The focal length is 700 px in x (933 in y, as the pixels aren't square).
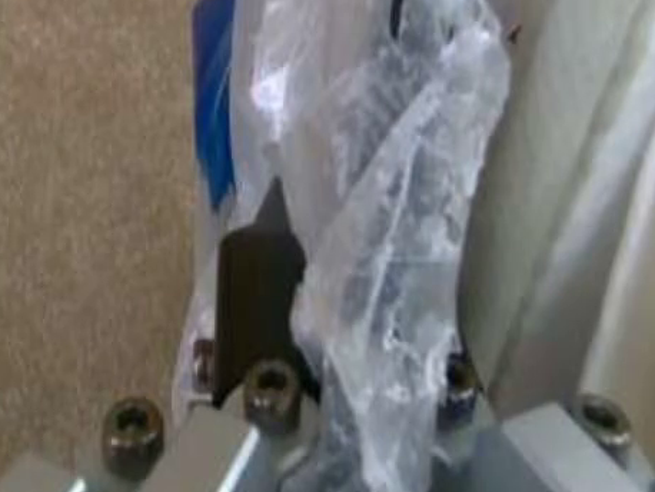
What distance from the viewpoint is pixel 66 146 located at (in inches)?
18.92

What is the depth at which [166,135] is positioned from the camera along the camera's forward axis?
0.52m

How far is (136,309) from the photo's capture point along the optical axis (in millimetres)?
476

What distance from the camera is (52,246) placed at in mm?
457

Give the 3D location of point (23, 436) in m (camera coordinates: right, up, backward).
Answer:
(-0.189, -0.090, -0.415)

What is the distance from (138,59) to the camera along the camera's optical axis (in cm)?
52.5

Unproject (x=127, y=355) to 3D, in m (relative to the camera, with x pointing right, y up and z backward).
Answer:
(-0.137, -0.056, -0.465)

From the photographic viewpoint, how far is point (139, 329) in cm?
47.3

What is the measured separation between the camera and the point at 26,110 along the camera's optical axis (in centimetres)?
47.3

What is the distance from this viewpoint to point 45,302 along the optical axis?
44.5 centimetres

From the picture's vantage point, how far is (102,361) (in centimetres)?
45.4

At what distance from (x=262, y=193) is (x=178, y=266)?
15.00 inches

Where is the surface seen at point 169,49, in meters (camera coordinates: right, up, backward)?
(-0.127, 0.118, -0.541)
